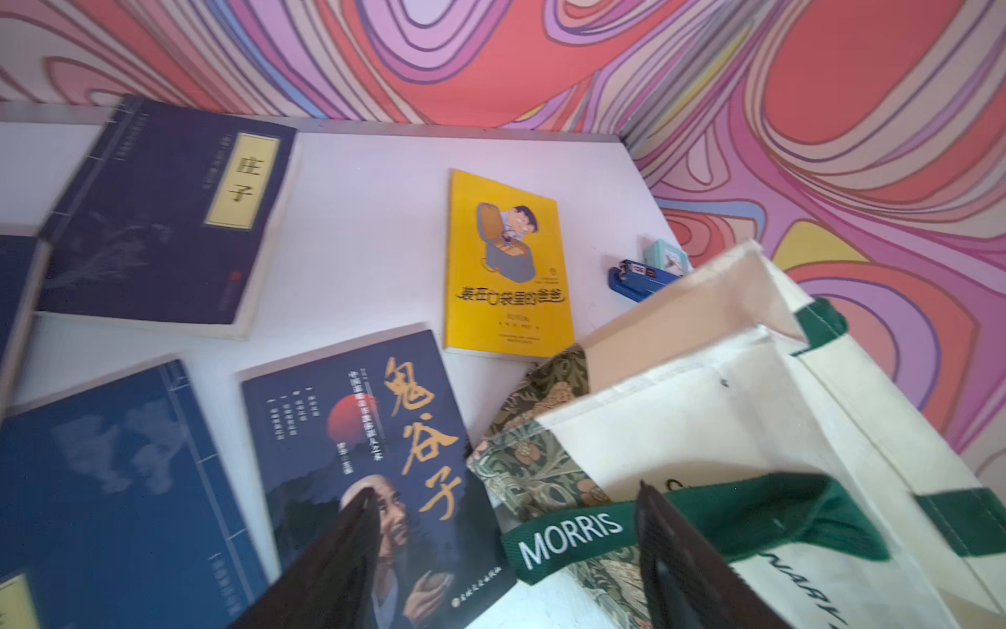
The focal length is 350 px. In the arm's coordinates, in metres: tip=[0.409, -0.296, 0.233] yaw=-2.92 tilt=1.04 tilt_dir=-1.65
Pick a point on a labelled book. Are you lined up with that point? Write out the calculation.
Labelled book: at (354, 418)
Going straight down, the gripper lands at: (373, 512)
Gap right in the image ≈ -0.026 m
Gap up in the image ≈ 0.062 m
Image right, in the arm's axes = (cos(yaw), sin(yaw)) = (cos(-2.92), sin(-2.92)) = (-0.976, -0.220)
Image up, in the arm's axes = (-sin(yaw), cos(yaw)) = (0.220, -0.976)
Move = gap right × image right + gap up × image up = -0.026 × (-0.976, -0.220) + 0.062 × (0.220, -0.976) = (0.039, -0.055) m
Target = tip + move = (0.409, -0.296) + (0.039, -0.055) = (0.448, -0.351) m
Length of the move = √(0.039² + (-0.055)²) = 0.067 m
Lined up (within 0.02 m)? 0.067 ≥ 0.02, so no
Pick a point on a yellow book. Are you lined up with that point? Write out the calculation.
Yellow book: at (508, 291)
Going straight down, the gripper lands at: (373, 512)
Gap right in the image ≈ 0.104 m
Gap up in the image ≈ 0.198 m
Image right, in the arm's axes = (cos(yaw), sin(yaw)) = (cos(-2.92), sin(-2.92)) = (-0.976, -0.220)
Image up, in the arm's axes = (-sin(yaw), cos(yaw)) = (0.220, -0.976)
Move = gap right × image right + gap up × image up = 0.104 × (-0.976, -0.220) + 0.198 × (0.220, -0.976) = (-0.058, -0.216) m
Target = tip + move = (0.409, -0.296) + (-0.058, -0.216) = (0.351, -0.512) m
Length of the move = √((-0.058)² + (-0.216)²) = 0.224 m
Lined up (within 0.02 m)? 0.224 ≥ 0.02, so no
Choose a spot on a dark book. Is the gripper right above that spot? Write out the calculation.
Dark book: at (159, 230)
Going straight down, the gripper lands at: (373, 512)
Gap right in the image ≈ -0.184 m
Gap up in the image ≈ 0.170 m
Image right, in the arm's axes = (cos(yaw), sin(yaw)) = (cos(-2.92), sin(-2.92)) = (-0.976, -0.220)
Image up, in the arm's axes = (-sin(yaw), cos(yaw)) = (0.220, -0.976)
Move = gap right × image right + gap up × image up = -0.184 × (-0.976, -0.220) + 0.170 × (0.220, -0.976) = (0.217, -0.125) m
Target = tip + move = (0.409, -0.296) + (0.217, -0.125) = (0.626, -0.421) m
Length of the move = √(0.217² + (-0.125)²) = 0.250 m
Lined up (within 0.02 m)? 0.250 ≥ 0.02, so no
